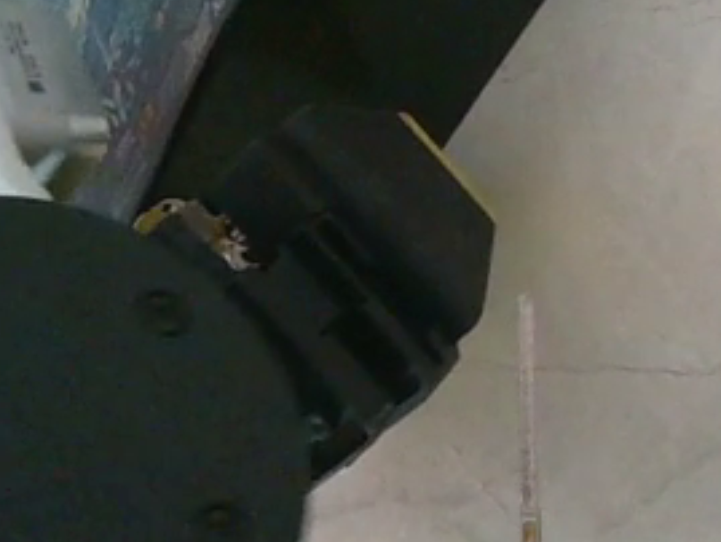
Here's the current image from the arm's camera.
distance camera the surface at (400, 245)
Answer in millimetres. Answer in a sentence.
In this image, the depth of the surface at (400, 245) is roughly 225 millimeters.
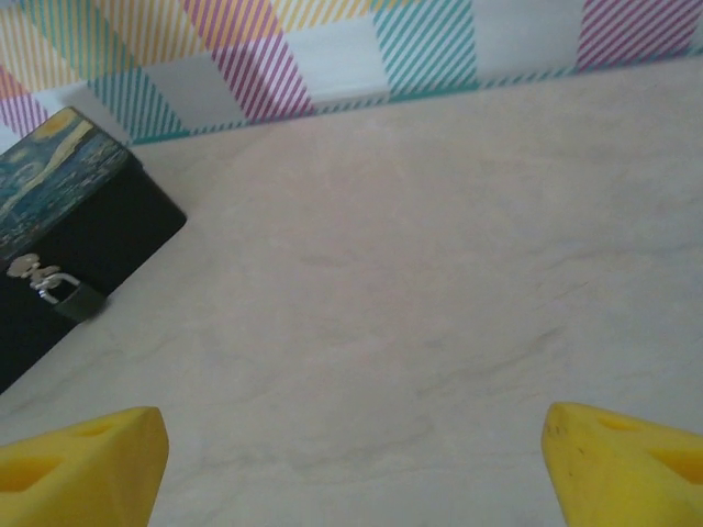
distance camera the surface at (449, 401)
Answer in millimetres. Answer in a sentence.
In this image, the depth of the surface at (449, 401) is roughly 262 millimeters.
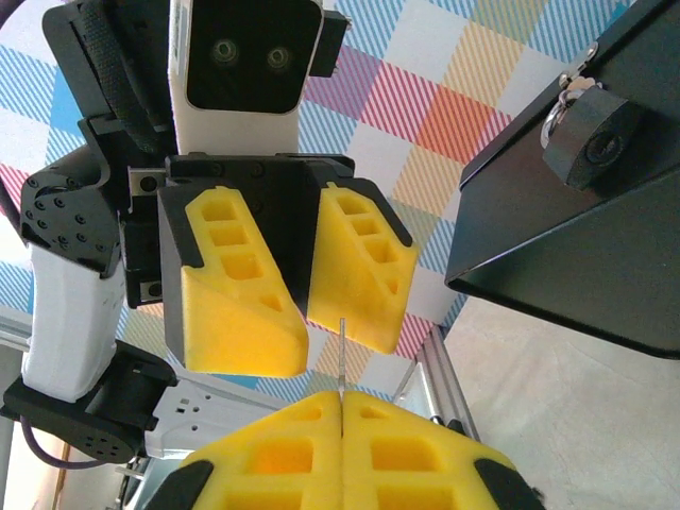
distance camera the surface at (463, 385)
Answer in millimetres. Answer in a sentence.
In this image, the depth of the surface at (463, 385) is roughly 552 millimeters.
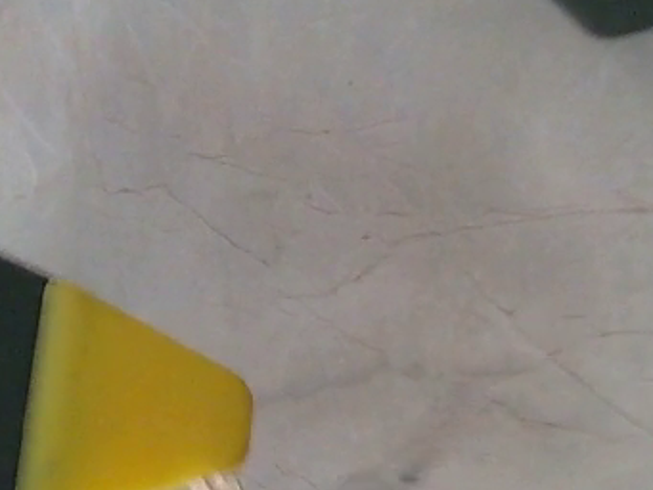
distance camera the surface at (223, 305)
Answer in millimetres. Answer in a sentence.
In this image, the depth of the surface at (223, 305) is roughly 250 millimeters.
